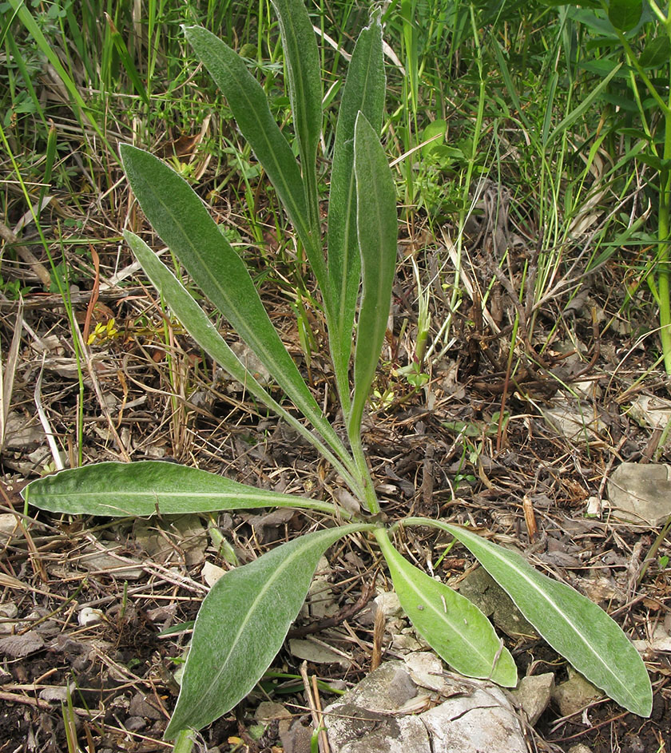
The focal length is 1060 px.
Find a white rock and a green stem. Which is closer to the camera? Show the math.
White rock: at (573, 420), depth ≈ 64.4 cm
Green stem: at (364, 476), depth ≈ 57.6 cm
Comparison: 57.6 < 64.4
Closer: green stem
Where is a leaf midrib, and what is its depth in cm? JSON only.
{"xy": [558, 612], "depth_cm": 50.7}
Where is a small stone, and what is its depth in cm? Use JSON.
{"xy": [495, 604], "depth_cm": 54.5}
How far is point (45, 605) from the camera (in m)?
0.545
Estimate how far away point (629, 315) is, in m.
0.696
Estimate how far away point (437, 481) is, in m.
0.609
